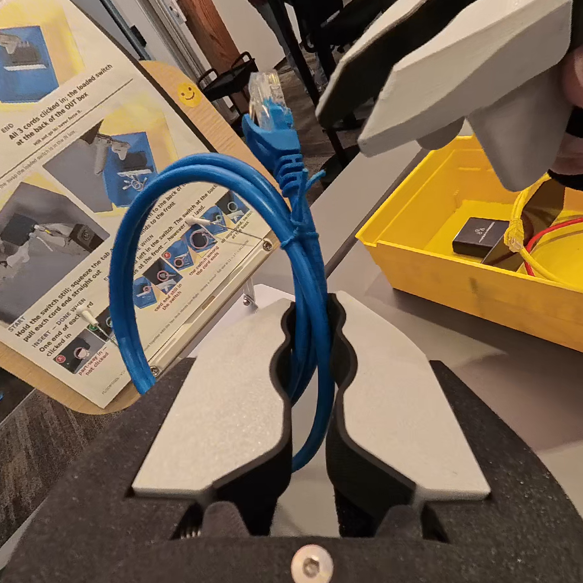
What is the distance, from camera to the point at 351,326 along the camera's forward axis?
10.6cm

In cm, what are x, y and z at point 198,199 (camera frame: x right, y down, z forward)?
(-10.2, -10.1, 41.6)

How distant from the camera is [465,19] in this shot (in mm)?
98

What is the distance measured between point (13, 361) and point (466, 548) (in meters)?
0.409

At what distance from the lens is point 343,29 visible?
256.4 centimetres

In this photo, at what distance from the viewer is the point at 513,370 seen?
32.4 cm

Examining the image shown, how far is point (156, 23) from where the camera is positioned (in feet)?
13.440

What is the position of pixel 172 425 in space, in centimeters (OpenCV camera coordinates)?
(-2.5, 2.9, 7.5)

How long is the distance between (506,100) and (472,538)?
11.3cm

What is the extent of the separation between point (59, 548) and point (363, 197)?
0.675m

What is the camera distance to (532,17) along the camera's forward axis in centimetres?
8.5

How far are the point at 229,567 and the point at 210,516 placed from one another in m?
0.011

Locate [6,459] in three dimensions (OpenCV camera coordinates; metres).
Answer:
(-1.644, 0.995, 2.076)

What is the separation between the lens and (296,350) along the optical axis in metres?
0.121

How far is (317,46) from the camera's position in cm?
242.9

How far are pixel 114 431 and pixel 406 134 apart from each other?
0.354ft

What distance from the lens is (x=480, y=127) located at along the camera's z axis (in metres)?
0.107
